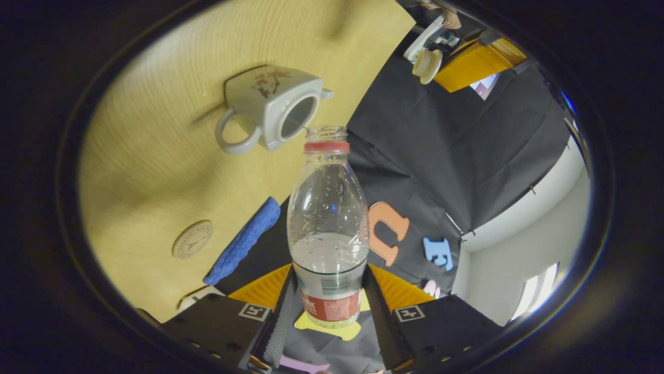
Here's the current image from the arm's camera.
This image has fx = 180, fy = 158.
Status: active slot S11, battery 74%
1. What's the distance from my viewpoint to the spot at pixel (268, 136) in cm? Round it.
13 cm
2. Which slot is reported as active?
The active slot is S11.
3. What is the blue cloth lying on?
The edge of the wooden table
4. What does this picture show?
It shows a fisheye view of a gripper holding an open plastic bottle near a wooden table with a white vessel and a blue cloth on it.
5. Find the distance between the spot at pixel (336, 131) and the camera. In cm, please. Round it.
11 cm
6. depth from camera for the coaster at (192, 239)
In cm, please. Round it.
22 cm
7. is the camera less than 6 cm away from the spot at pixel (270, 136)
no
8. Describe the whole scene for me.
A gripper with yellow and black fingers holds a clear plastic bottle that has no cap and is partly filled with liquid. Behind it is a light wooden table with a white teapot-like vessel, a round disc and a blue cloth. To the right, colourful letter shapes lie on a black covering.
